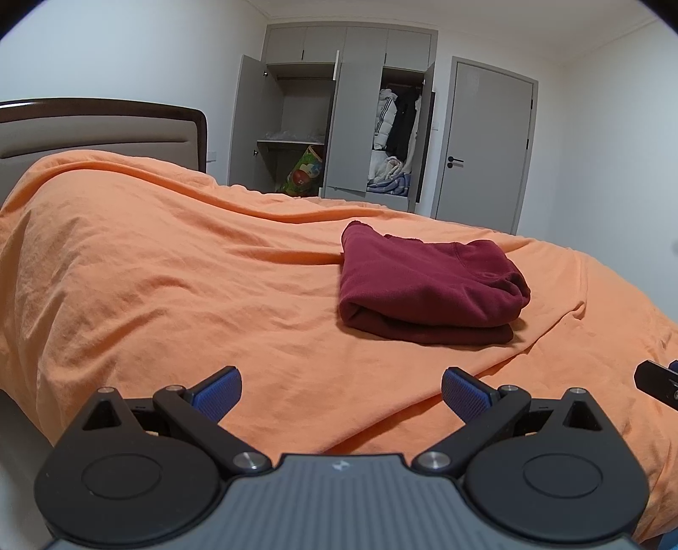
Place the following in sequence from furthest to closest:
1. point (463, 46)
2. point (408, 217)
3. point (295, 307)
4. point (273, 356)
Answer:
point (463, 46)
point (408, 217)
point (295, 307)
point (273, 356)

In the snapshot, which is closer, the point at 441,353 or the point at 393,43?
the point at 441,353

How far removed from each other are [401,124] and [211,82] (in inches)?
67.34

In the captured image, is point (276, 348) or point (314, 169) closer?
point (276, 348)

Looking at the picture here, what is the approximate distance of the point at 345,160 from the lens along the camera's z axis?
269.0 centimetres

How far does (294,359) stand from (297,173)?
2985mm

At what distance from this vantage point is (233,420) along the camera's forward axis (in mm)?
174

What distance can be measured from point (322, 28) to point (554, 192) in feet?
8.864

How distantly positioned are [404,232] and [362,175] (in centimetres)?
224.4

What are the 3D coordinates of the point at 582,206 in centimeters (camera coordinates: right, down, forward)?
(198.0, -72.6, 196.3)

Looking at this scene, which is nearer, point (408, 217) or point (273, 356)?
point (273, 356)

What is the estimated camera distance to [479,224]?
2.724 meters

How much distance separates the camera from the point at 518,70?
2.022 m

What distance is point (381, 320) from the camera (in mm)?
278

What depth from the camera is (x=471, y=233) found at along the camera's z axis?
2.562 ft

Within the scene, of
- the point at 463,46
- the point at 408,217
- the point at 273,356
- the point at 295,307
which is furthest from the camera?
the point at 463,46

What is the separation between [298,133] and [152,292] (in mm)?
3408

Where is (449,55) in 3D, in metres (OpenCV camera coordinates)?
(0.983, -2.167, 2.117)

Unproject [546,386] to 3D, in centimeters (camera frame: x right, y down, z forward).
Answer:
(17.6, 7.8, 22.0)

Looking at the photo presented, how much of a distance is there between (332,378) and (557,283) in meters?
0.558

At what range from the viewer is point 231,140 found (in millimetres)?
2406

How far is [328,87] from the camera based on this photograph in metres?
2.838

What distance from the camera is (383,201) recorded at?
9.169 ft
